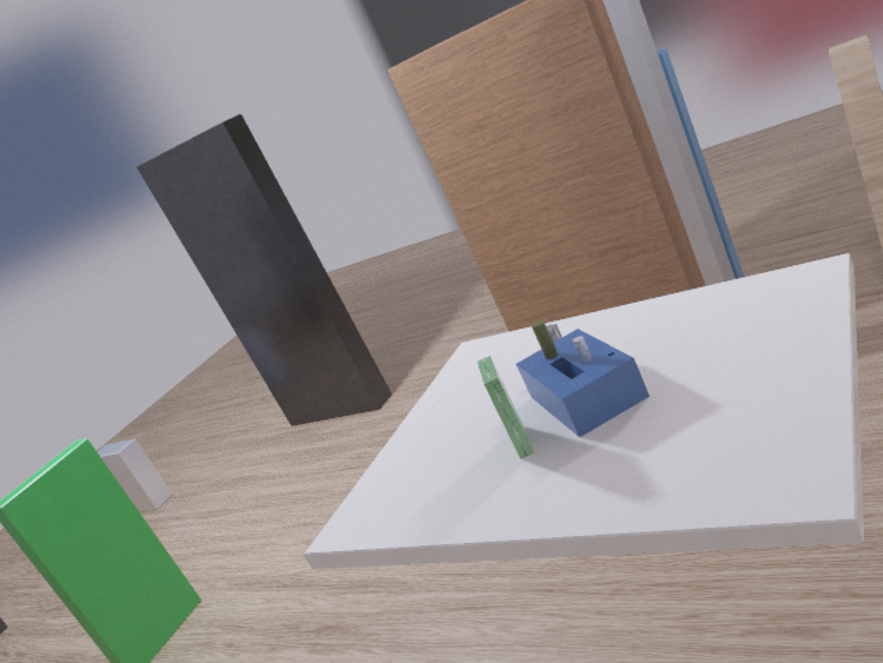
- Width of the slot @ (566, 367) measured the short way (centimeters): 2.2
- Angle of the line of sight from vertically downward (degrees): 71
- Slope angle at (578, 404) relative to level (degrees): 90
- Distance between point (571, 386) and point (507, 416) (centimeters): 9.7
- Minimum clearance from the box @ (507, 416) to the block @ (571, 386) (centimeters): 4.3
